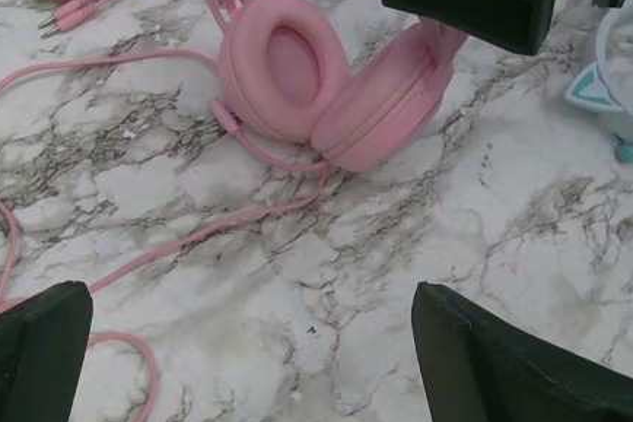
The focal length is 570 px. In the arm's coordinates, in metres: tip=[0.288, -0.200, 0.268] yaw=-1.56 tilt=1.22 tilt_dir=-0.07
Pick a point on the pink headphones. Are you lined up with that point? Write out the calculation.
Pink headphones: pixel (292, 86)
Spot straight below the gripper: (183, 375)
Error right in the image ≈ 0.063 m
Error up in the image ≈ 0.197 m
Image right, in the arm's axes = (cos(yaw), sin(yaw)) = (cos(-1.56), sin(-1.56)) = (0.011, -1.000)
Image up, in the arm's axes = (-sin(yaw), cos(yaw)) = (1.000, 0.011)
Move = error right × image right + error up × image up = 0.063 × (0.011, -1.000) + 0.197 × (1.000, 0.011) = (0.198, -0.061) m
Target = tip + move = (0.288, -0.200) + (0.198, -0.061) = (0.486, -0.261) m
Length of the move = √(0.198² + (-0.061)²) = 0.207 m
Lined up (within 0.02 m)? 0.207 ≥ 0.02, so no
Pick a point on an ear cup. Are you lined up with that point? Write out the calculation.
Ear cup: pixel (282, 57)
Spot straight below the gripper: (183, 375)
Error right in the image ≈ 0.054 m
Error up in the image ≈ 0.216 m
Image right, in the arm's axes = (cos(yaw), sin(yaw)) = (cos(-1.56), sin(-1.56)) = (0.011, -1.000)
Image up, in the arm's axes = (-sin(yaw), cos(yaw)) = (1.000, 0.011)
Move = error right × image right + error up × image up = 0.054 × (0.011, -1.000) + 0.216 × (1.000, 0.011) = (0.217, -0.052) m
Target = tip + move = (0.288, -0.200) + (0.217, -0.052) = (0.505, -0.252) m
Length of the move = √(0.217² + (-0.052)²) = 0.223 m
Lined up (within 0.02 m)? 0.223 ≥ 0.02, so no
